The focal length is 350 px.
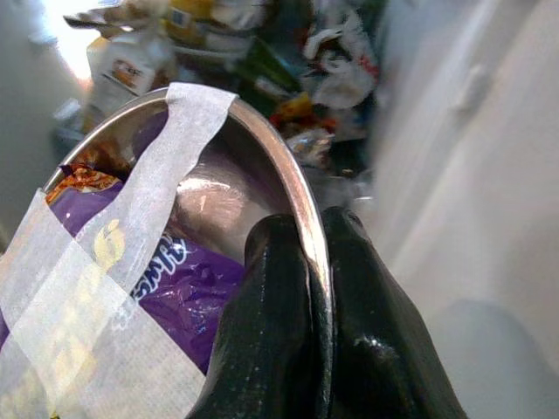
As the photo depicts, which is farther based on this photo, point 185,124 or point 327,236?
point 185,124

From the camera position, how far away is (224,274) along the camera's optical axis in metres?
0.11

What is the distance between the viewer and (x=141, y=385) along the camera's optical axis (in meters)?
0.10

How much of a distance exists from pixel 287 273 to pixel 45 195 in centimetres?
13.5

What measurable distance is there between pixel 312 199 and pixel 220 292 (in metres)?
0.04

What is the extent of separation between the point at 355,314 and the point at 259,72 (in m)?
0.51

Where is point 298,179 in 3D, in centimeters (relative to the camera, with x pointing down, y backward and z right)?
(-0.6, -8.4, 0.5)

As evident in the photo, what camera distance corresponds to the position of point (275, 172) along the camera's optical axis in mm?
98

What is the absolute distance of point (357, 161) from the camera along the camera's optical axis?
1.697ft

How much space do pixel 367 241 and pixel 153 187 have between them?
0.250ft

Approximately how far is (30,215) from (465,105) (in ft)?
1.07

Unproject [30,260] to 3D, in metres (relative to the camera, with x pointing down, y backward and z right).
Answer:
(0.023, -0.140, -0.098)

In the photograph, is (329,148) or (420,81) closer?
(420,81)

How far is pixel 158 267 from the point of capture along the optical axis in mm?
110

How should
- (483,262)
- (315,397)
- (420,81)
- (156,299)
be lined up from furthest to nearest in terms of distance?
(420,81) > (483,262) > (156,299) > (315,397)

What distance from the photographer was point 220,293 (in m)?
0.10

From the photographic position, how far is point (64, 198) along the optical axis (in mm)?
146

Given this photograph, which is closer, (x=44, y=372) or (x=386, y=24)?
(x=44, y=372)

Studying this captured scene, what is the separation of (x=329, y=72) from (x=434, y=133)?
188 mm

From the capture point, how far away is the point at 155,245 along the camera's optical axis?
0.367 ft

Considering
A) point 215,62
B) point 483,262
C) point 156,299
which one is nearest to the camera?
point 156,299

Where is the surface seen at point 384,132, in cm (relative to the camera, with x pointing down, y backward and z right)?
(-9.7, -48.3, 14.4)

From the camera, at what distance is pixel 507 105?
0.866ft
